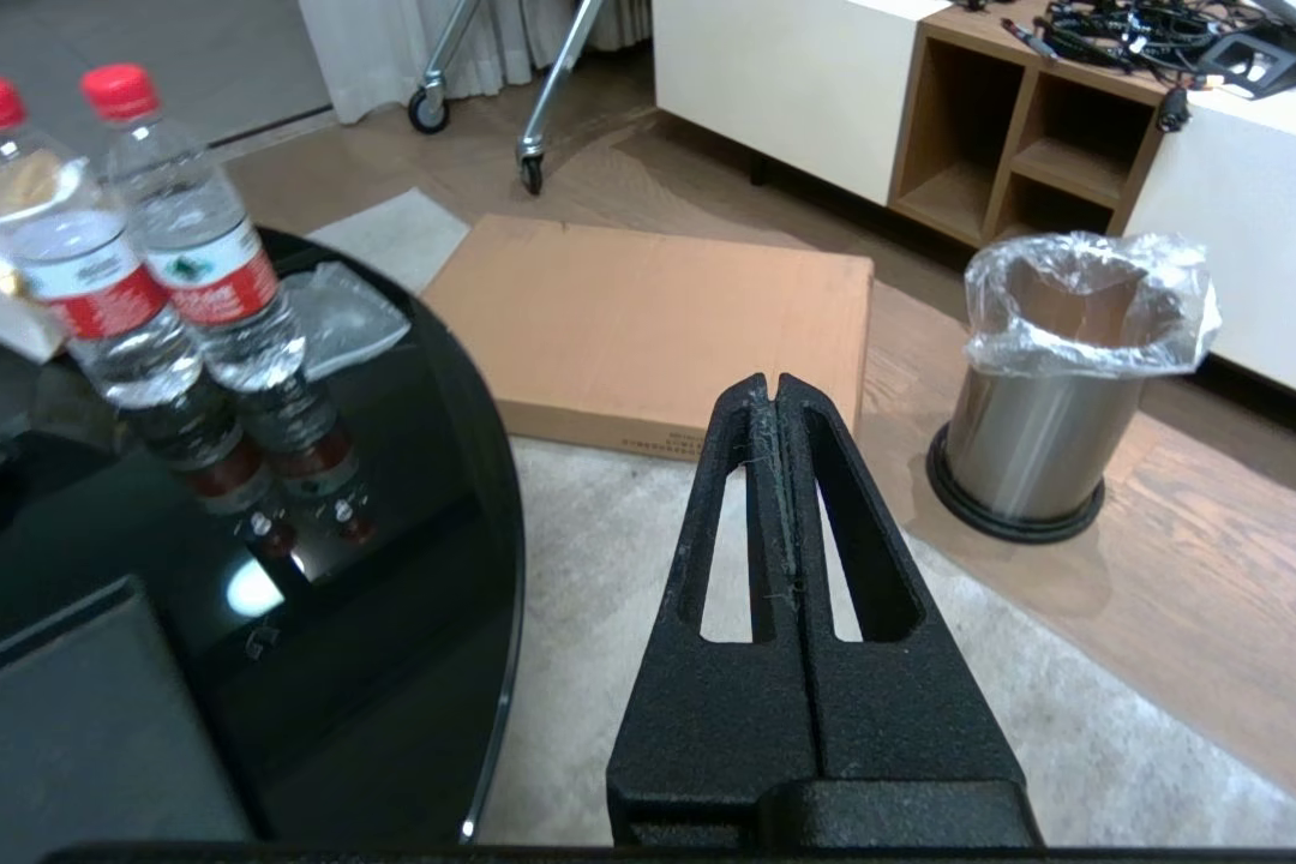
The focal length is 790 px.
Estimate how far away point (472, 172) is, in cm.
172.7
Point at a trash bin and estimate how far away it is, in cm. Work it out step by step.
Pixel: (1096, 316)
Edges: (1042, 542), (1105, 237)
Size in the image = √((1105 − 1042)² + (542 − 237)²) = 311 px
Real size ≈ 37.6 cm
Distance from the camera = focal length × real size / size in the image = 790 × 37.6 / 311 = 95.5 cm
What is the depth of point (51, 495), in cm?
48.0
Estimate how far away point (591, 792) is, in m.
0.79
